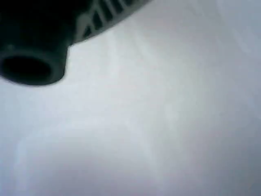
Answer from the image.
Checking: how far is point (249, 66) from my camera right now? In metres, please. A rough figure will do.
0.18m.
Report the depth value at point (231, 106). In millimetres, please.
201mm.
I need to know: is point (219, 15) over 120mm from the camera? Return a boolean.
True
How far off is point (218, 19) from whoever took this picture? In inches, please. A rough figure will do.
6in.
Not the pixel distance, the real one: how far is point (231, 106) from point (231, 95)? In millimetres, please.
15mm.
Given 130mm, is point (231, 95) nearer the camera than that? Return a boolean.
False
